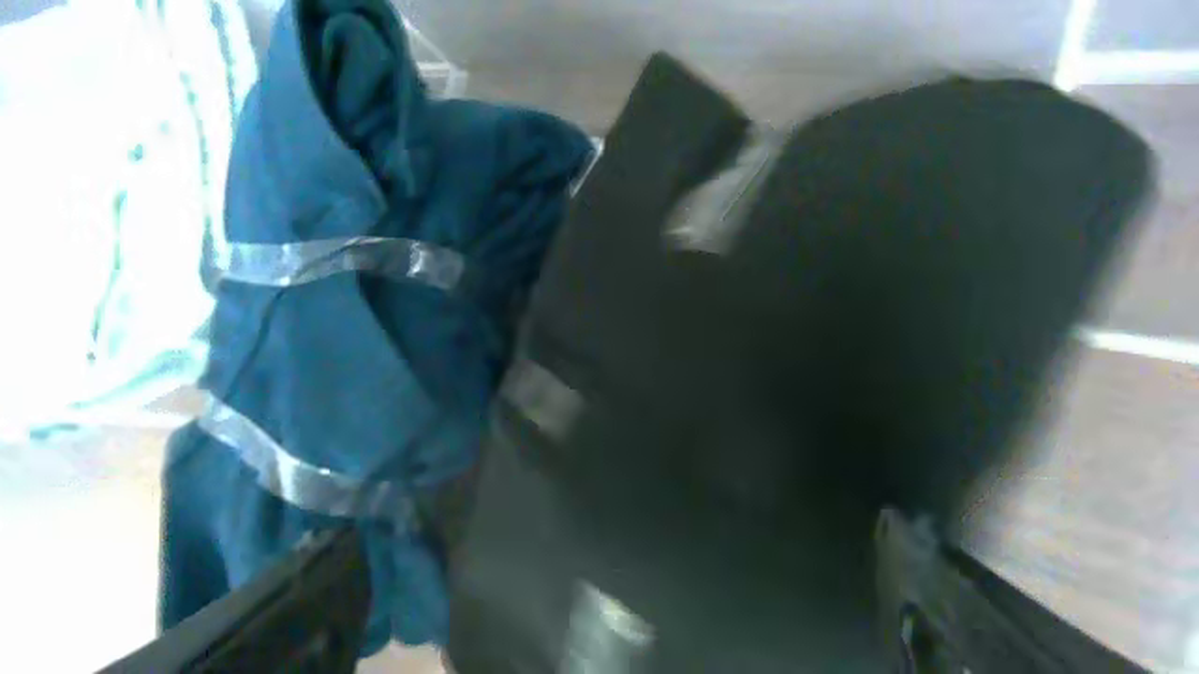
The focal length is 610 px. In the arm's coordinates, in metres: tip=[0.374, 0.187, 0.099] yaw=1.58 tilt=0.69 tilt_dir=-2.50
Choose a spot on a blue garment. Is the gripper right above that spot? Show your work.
Blue garment: at (360, 356)
Spot straight below the gripper: (745, 481)
Offset right in the image ≈ -0.097 m
Offset up in the image ≈ 0.038 m
Image right, in the arm's axes = (cos(yaw), sin(yaw)) = (cos(1.58), sin(1.58)) = (-0.009, 1.000)
Image up, in the arm's axes = (-sin(yaw), cos(yaw)) = (-1.000, -0.009)
Move = offset right * image right + offset up * image up = -0.097 * (-0.009, 1.000) + 0.038 * (-1.000, -0.009) = (-0.037, -0.097) m
Target = tip + move = (0.374, 0.187) + (-0.037, -0.097) = (0.337, 0.090) m
Length of the move = sqrt((-0.037)^2 + (-0.097)^2) = 0.104 m
Lined up (within 0.02 m)? 0.104 >= 0.02, so no
